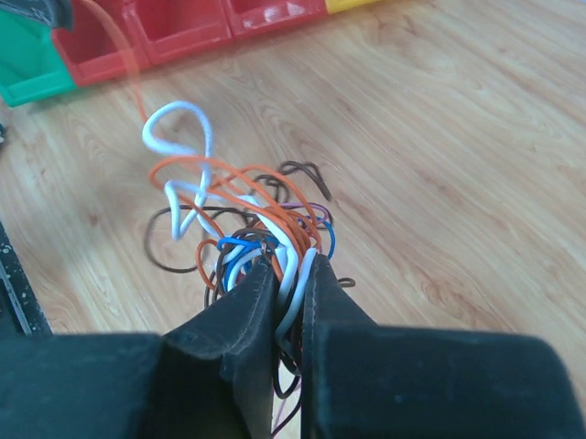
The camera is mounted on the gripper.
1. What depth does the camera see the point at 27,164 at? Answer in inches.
Estimated at 22.8 in.
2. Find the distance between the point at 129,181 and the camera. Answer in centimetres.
Looks like 51.6 cm.
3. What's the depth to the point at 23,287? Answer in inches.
Estimated at 20.3 in.
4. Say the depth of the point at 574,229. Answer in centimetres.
It's about 35.1 cm away.
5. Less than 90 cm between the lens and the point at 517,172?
yes
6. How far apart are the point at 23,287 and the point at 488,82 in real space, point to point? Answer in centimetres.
The distance is about 61.7 cm.
